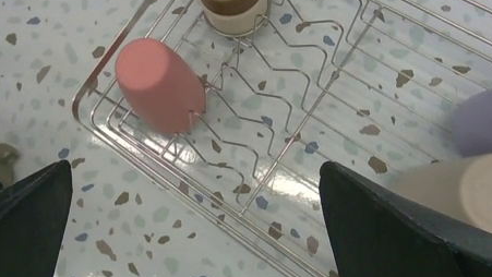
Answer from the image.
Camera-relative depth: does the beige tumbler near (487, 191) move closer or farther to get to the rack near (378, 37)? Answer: farther
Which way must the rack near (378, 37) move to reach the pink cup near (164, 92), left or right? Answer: left
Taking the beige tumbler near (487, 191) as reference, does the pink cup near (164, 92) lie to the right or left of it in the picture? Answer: left
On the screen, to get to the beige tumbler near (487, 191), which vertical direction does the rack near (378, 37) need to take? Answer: down
